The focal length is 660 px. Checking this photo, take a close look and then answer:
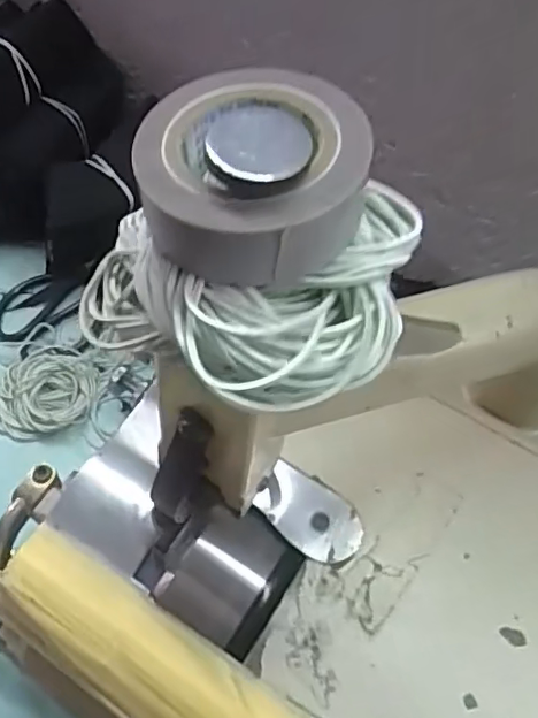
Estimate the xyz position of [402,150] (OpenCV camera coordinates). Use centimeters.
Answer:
(9.9, -15.8, 50.6)

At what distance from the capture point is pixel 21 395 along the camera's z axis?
48.9 centimetres

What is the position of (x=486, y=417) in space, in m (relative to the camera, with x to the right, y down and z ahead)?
(0.116, 0.030, 0.378)

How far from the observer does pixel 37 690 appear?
41.0 cm

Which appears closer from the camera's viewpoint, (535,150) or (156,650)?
(156,650)

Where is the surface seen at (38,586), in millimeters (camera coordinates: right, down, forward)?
(-111, 108, 311)

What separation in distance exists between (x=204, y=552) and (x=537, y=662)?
15.7cm

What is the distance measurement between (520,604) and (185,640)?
15.7cm

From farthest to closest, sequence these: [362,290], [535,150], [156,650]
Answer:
[535,150], [156,650], [362,290]

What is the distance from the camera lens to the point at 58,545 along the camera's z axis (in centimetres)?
32.0

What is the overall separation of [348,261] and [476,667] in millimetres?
235

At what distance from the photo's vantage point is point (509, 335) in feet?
0.894

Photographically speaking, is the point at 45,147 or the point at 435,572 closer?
the point at 435,572

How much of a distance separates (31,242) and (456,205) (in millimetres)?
362

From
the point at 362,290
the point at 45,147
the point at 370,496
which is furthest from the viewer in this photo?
the point at 45,147

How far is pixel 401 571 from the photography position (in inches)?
13.12

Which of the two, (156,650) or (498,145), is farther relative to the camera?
(498,145)

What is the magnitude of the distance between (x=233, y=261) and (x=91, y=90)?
48.5cm

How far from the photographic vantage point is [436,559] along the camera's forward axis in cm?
33.8

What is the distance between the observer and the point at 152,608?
315 mm

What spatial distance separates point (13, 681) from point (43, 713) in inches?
1.06

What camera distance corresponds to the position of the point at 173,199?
5.58 inches

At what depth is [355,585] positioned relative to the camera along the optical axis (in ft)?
1.070
